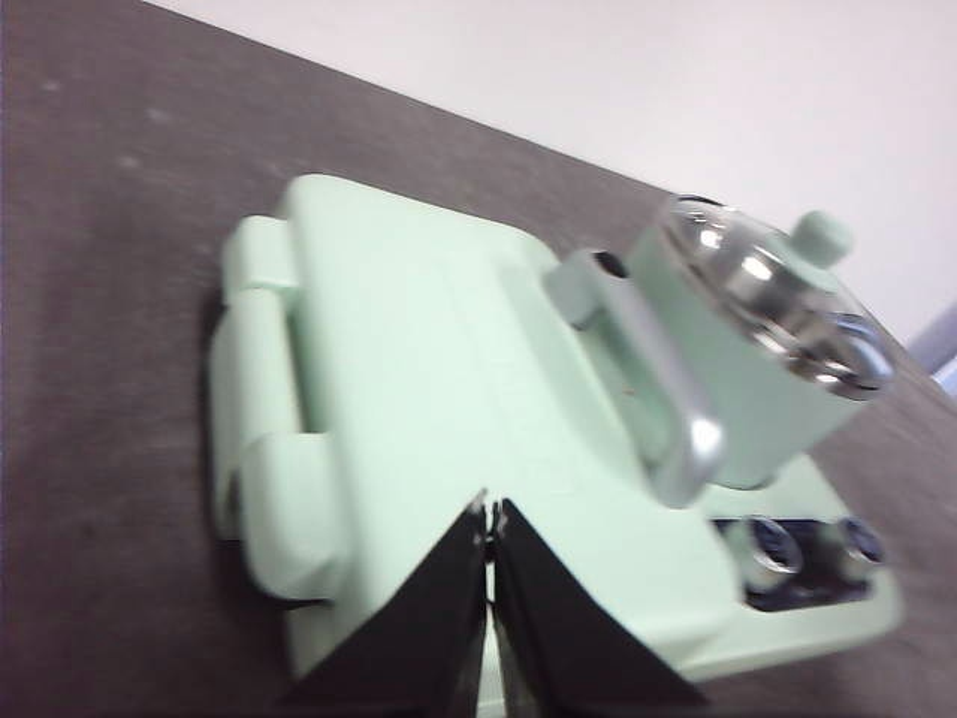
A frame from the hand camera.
- How far does the hand need to go straight ahead to be even with the lid? (Unit: cm) Round it. Tell me briefly.
- The approach depth from the fingertips to the lid is about 24 centimetres.
- Does the lid appear on the left or right relative to the tool tip? Tell me briefly.
- To reach the lid, the hand has to go right.
